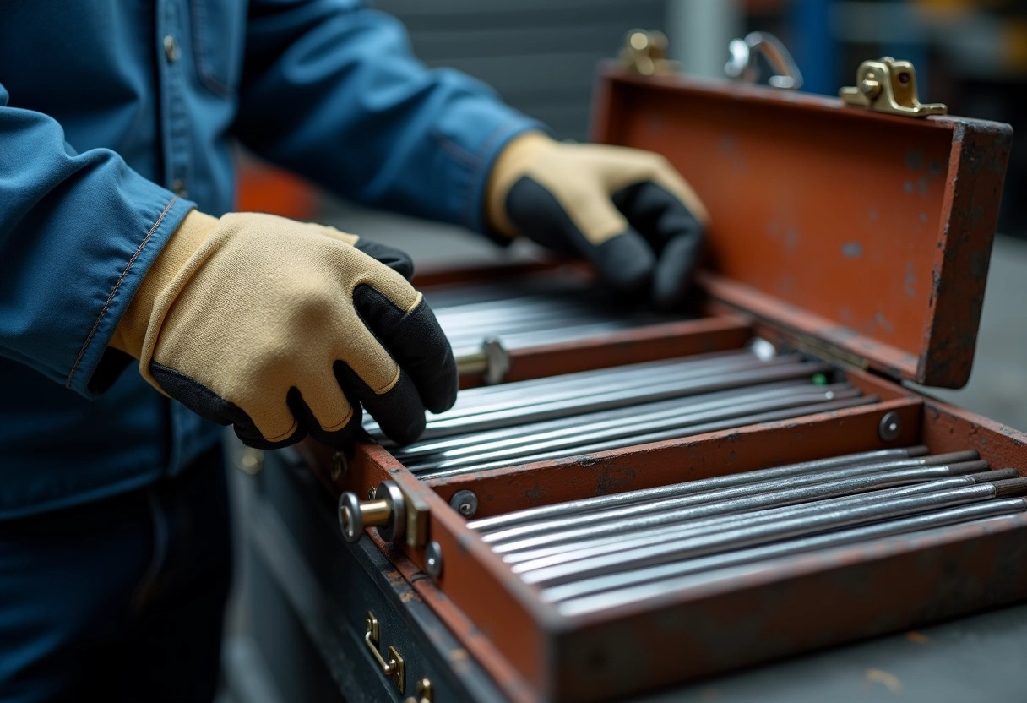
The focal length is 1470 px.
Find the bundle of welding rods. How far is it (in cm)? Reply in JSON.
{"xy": [619, 410], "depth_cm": 82.4}
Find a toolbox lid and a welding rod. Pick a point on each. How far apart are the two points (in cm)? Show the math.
Toolbox lid: pixel (830, 212), depth ≈ 89.9 cm
Welding rod: pixel (749, 518), depth ≈ 69.6 cm
Difference in the image plane ≈ 18.3 cm
Depth difference = 89.9 - 69.6 = 20.3 cm
Distance = √(difference in the image plane² + depth difference²) = √(18.3² + 20.3²) = 27.3 cm
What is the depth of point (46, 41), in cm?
77.4
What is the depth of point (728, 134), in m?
0.992
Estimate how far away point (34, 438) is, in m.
0.810
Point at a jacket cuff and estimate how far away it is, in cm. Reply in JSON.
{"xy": [124, 288], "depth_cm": 71.2}
